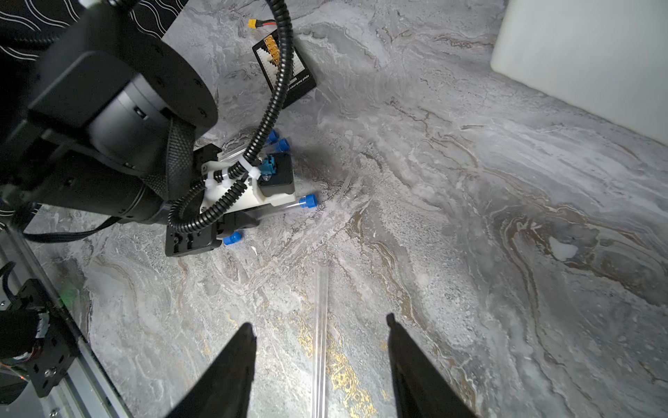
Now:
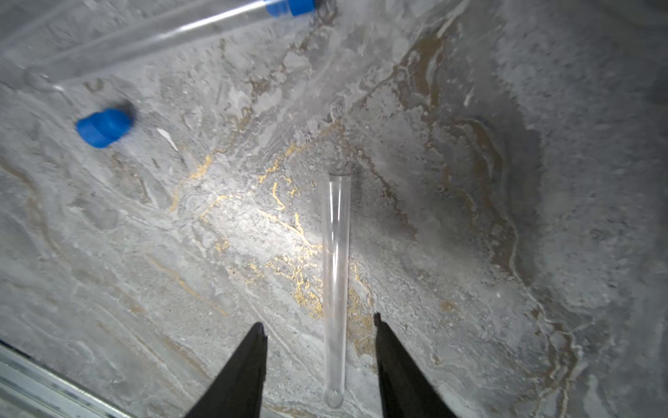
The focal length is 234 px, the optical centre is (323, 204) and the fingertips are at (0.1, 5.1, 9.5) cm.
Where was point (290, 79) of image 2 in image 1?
[307, 228]
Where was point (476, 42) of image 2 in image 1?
[373, 215]
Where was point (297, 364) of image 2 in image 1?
[294, 400]
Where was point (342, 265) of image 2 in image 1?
[325, 316]
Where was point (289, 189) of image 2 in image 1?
[302, 273]
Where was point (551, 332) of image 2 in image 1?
[449, 366]
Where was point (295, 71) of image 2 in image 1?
[309, 225]
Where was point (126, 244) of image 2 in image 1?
[217, 304]
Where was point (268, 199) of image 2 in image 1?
[292, 278]
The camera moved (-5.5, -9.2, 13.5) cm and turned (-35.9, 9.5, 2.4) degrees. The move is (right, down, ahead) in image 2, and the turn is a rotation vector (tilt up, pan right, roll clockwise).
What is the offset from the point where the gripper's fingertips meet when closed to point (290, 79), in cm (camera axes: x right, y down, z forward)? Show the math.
In image 1: (307, 228)
Lens distortion: small, but non-square pixels can throw off triangulation
Estimated depth ≈ 11.8 cm
Right of the camera ≈ -1.7 cm
Down from the camera ≈ -5.9 cm
Offset = (right, down, depth) − fingertips = (-1.7, -5.9, 11.8) − (0.1, 5.1, 9.5) = (-1.8, -11.0, 2.3) cm
Is that point where the fingertips would close? no
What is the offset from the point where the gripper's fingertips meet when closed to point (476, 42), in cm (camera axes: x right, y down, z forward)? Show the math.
In image 1: (373, 215)
Lens distortion: small
Corrected for the turn = (373, 215) rotated by (35.9, -9.5, -2.4) degrees = (335, 50)
Shift in x = 335 − 476 = -141 px
Pixels from centre = 335 − 323 = 12 px
Depth = (focal length × move right − pixels from centre × move ahead) / shift = (234 × (-5.5) − 12 × 13.5) / (-141) = (-1287 − 162) / (-141) = -1449 / (-141) = 10.3 cm
Right of the camera ≈ 6.8 cm
Down from the camera ≈ -6.7 cm
Offset = (right, down, depth) − fingertips = (6.8, -6.7, 10.3) − (0.1, 5.1, 9.5) = (6.7, -11.8, 0.8) cm
Is that point where the fingertips would close? no
